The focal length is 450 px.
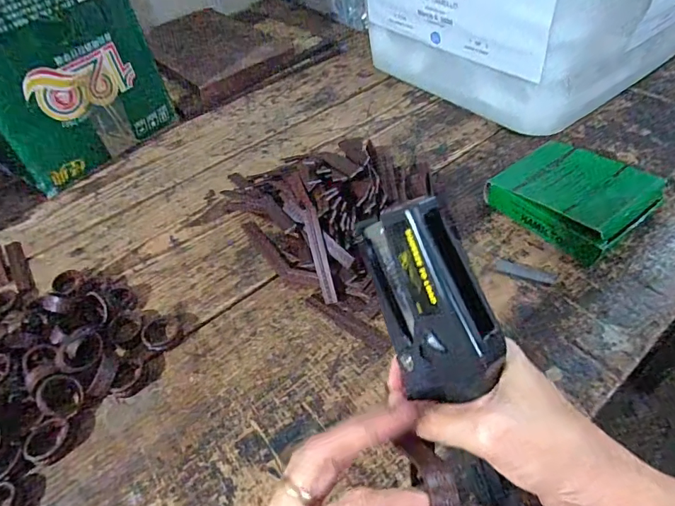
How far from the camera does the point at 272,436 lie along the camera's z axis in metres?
0.342

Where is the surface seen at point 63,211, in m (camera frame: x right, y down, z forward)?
(-0.339, -0.051, 0.552)

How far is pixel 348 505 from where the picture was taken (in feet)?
0.596

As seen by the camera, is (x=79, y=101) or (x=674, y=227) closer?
(x=674, y=227)

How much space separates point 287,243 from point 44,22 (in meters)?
0.353

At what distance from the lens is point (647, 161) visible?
52.1 centimetres

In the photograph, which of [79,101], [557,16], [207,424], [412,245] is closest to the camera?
[412,245]

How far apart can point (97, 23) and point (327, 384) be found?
0.486 m

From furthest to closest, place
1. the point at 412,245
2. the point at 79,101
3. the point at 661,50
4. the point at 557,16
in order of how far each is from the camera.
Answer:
the point at 661,50, the point at 79,101, the point at 557,16, the point at 412,245

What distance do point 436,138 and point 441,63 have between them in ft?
0.381

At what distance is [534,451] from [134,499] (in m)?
0.276

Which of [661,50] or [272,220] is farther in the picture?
[661,50]

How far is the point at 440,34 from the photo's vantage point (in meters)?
0.588

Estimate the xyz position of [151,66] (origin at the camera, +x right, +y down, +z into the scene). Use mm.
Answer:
(-250, -251, 600)

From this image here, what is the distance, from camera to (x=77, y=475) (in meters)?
0.335

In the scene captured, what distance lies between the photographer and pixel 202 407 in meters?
0.364

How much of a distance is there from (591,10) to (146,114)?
555mm

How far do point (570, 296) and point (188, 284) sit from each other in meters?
0.365

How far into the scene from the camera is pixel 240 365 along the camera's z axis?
0.387 meters

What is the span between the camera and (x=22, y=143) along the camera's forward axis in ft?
1.708

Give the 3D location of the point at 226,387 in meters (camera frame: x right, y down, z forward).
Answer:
(-0.093, 0.113, 0.374)

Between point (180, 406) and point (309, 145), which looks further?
point (309, 145)

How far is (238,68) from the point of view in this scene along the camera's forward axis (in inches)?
27.80
